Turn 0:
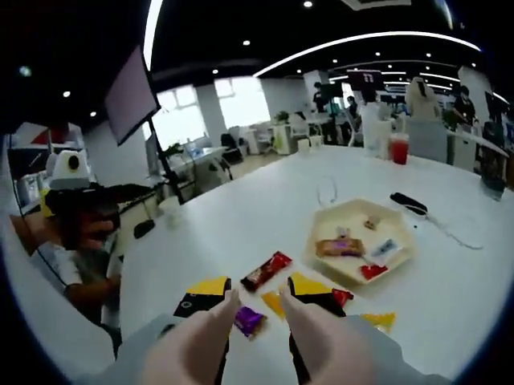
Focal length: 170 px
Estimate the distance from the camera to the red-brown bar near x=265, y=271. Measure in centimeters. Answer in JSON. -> {"estimate_cm": 26.8}
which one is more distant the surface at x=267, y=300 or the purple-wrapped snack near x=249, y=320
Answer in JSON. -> {"estimate": "surface at x=267, y=300"}
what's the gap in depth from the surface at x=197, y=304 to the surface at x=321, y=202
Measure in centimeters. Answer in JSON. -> {"estimate_cm": 37.3}
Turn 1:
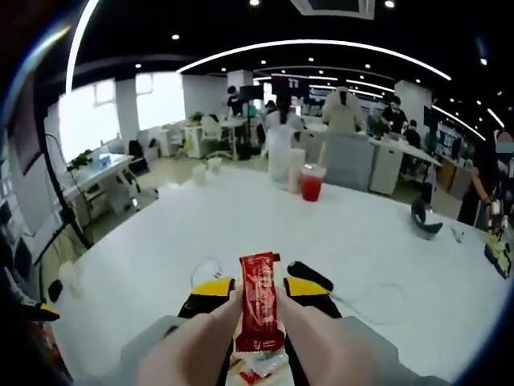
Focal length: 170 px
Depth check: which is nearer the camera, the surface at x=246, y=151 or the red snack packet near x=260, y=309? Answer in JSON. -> {"estimate": "red snack packet near x=260, y=309"}
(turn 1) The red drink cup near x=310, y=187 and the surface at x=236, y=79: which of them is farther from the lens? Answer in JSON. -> {"estimate": "surface at x=236, y=79"}
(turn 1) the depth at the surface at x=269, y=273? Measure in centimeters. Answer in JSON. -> {"estimate_cm": 12.3}
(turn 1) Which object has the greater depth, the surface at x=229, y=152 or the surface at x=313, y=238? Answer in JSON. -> {"estimate": "surface at x=229, y=152"}
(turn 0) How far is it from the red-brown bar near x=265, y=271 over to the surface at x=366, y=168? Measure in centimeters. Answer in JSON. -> {"estimate_cm": 56.5}
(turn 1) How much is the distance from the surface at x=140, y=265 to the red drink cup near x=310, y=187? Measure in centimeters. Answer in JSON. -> {"estimate_cm": 61.8}
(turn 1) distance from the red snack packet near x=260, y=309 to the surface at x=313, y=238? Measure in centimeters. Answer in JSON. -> {"estimate_cm": 39.4}
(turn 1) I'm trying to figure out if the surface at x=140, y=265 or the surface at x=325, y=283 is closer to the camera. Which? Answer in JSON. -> {"estimate": "surface at x=325, y=283"}
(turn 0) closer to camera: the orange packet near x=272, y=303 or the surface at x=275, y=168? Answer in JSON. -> {"estimate": "orange packet near x=272, y=303"}
